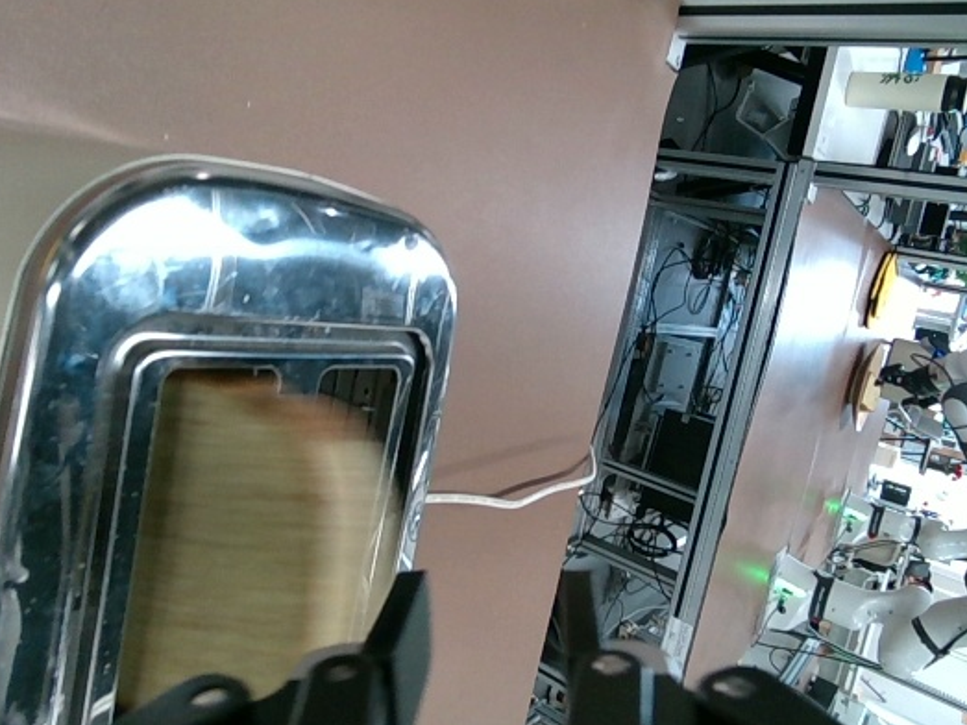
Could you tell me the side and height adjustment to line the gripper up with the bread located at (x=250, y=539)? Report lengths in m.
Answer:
0.069 left; 0.004 up
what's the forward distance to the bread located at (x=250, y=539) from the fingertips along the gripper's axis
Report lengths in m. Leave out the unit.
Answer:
0.033
